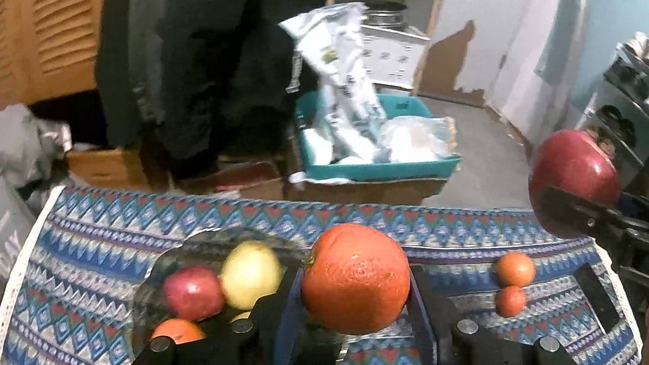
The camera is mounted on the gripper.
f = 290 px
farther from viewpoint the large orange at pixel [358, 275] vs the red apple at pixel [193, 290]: red apple
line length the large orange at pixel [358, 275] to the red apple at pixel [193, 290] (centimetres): 24
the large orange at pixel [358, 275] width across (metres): 0.04
